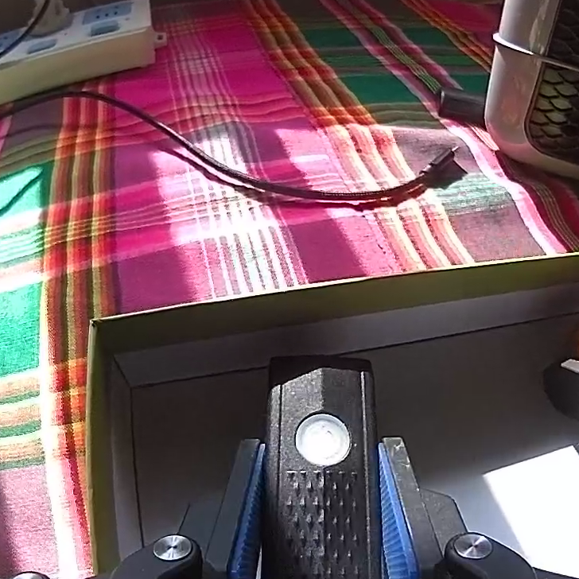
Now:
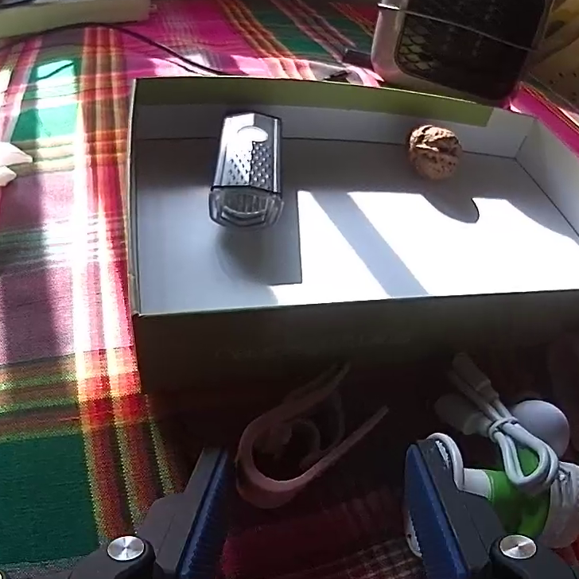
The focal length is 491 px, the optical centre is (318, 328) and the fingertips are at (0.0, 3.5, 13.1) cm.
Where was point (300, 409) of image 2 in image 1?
out of view
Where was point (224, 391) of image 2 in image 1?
out of view
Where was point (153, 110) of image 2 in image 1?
[146, 358]
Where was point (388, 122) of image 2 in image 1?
[535, 300]
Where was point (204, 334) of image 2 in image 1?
out of view
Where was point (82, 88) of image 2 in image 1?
[48, 241]
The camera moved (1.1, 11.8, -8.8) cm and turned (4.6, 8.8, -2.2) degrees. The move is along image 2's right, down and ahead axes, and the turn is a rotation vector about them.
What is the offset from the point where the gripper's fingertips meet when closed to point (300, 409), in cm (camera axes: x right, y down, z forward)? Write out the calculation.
Match in image 1: out of view, so can't triangulate
Depth ≈ 13.2 cm
Right of the camera = (x − centre x) × depth ÷ focal length = (300 − 318) × 13.2 ÷ 491 = -0.5 cm
Down from the camera = (y − centre y) × depth ÷ focal length = (409 − 328) × 13.2 ÷ 491 = 2.2 cm
From the fingertips = (right, down, depth) − fingertips = (-0.5, 2.2, 13.2) − (0.0, 3.5, 13.1) = (-0.5, -1.3, 0.1) cm
Between the fingers? maybe
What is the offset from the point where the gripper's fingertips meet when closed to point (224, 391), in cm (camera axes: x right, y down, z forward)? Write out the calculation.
Match in image 1: out of view, so can't triangulate
Depth ≈ 14.7 cm
Right of the camera = (x − centre x) × depth ÷ focal length = (224 − 318) × 14.7 ÷ 491 = -2.8 cm
Down from the camera = (y − centre y) × depth ÷ focal length = (391 − 328) × 14.7 ÷ 491 = 1.9 cm
From the fingertips = (right, down, depth) − fingertips = (-2.8, 1.9, 14.7) − (0.0, 3.5, 13.1) = (-2.8, -1.6, 1.6) cm
Between the fingers? no
